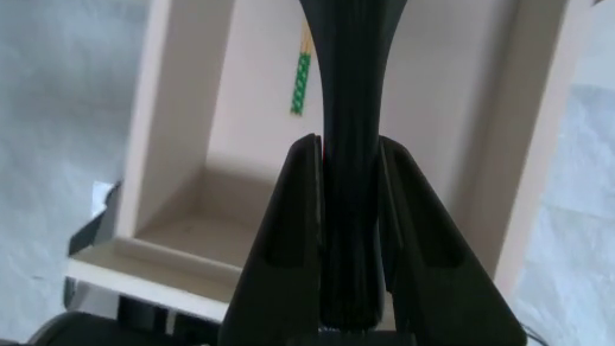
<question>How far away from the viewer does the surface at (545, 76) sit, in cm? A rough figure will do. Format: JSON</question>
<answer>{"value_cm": 34}</answer>
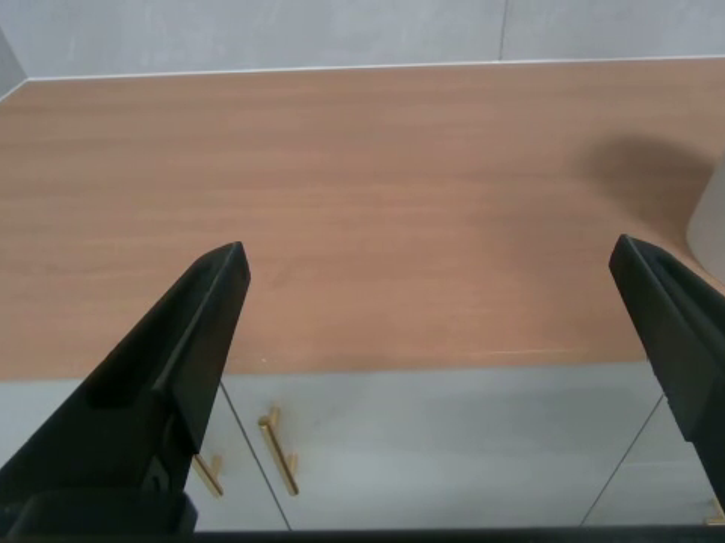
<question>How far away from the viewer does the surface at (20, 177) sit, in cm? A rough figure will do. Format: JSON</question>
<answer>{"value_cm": 61}</answer>
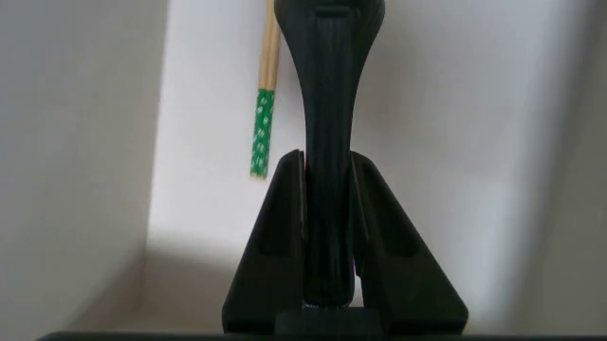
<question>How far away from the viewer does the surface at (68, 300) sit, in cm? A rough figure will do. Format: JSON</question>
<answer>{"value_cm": 23}</answer>
